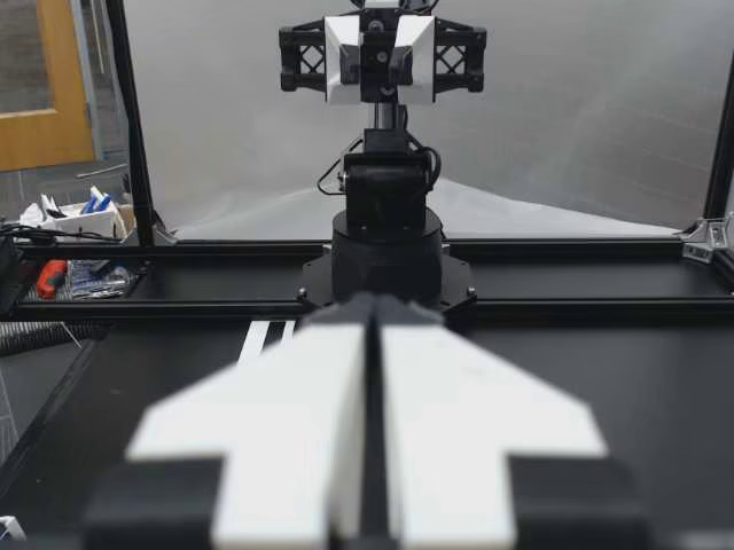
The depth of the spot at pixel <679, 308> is 29.9 inches.
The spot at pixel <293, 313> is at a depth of 30.3 inches.
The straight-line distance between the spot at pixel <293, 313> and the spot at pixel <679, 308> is 15.9 inches.
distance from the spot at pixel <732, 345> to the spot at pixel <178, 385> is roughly 20.8 inches
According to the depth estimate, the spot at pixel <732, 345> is 27.8 inches from the camera.
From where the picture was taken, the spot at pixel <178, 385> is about 26.1 inches away.
